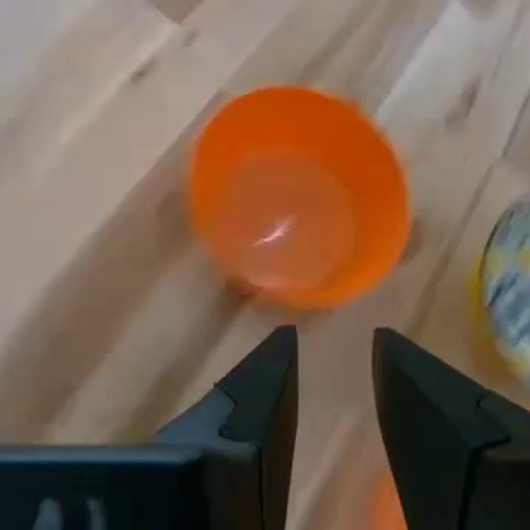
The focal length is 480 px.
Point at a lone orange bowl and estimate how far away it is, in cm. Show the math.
Pixel: (296, 214)
Edge pixels: (298, 87), (298, 308)
Apparent size = 308 - 87 = 221 px
True size ≈ 12.0 cm
Distance = focal length * true size / apparent size = 480 * 12.0 / 221 = 26.1 cm
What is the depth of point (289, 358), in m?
0.087
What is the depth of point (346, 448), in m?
0.269
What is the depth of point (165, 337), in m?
0.253
